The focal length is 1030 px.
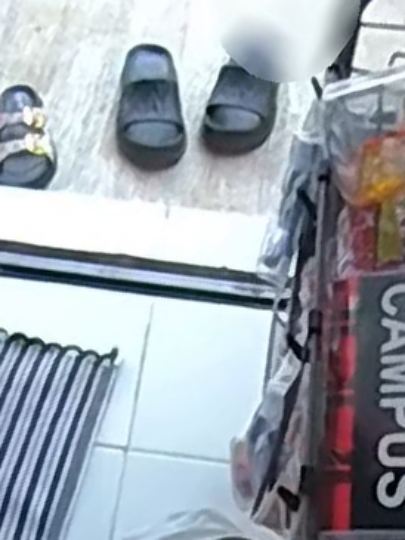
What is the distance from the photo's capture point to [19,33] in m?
1.851

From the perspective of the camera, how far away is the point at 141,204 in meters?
1.599

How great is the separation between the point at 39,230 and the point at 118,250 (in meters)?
0.127

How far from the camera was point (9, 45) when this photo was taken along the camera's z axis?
1833mm

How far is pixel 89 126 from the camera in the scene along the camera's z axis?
1.725 m

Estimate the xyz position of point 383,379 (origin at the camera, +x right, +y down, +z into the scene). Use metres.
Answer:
(0.109, 0.066, 0.623)

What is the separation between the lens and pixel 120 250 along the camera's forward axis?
60.13 inches

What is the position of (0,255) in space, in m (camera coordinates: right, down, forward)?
(-0.300, -0.022, 1.521)

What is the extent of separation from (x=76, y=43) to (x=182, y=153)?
33.1cm

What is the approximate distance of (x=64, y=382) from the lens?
137.0 centimetres

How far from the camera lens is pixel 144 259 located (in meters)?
1.512

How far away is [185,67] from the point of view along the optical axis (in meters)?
1.818

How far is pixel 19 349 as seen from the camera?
4.581 ft

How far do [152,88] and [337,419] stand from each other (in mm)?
1131

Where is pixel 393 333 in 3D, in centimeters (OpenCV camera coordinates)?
(11.8, 3.9, 63.8)
